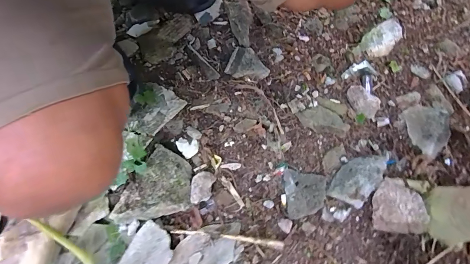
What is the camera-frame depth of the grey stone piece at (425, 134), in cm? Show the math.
Edges: (428, 106), (428, 157)
Physical span parallel to the image plane ≈ 10.5 cm
Span in pixels = 157 - 106 = 51 px
Focal length ≈ 290 px
Distance = focal length · physical span / span in pixels = 290 · 10.5 / 51 = 59.7 cm
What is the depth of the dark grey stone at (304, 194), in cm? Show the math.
Edges: (292, 169), (292, 220)
Physical span parallel to the image plane ≈ 9.7 cm
Span in pixels = 220 - 169 = 51 px
Distance = focal length · physical span / span in pixels = 290 · 9.7 / 51 = 55.2 cm
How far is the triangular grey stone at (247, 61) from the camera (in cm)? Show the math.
Edges: (224, 71), (269, 71)
Physical span parallel to the image plane ≈ 9.8 cm
Span in pixels = 269 - 224 = 45 px
Distance = focal length · physical span / span in pixels = 290 · 9.8 / 45 = 63.2 cm
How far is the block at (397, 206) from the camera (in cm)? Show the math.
Edges: (371, 216), (429, 216)
Physical span parallel to the image plane ≈ 10.6 cm
Span in pixels = 429 - 371 = 58 px
Distance = focal length · physical span / span in pixels = 290 · 10.6 / 58 = 53.0 cm
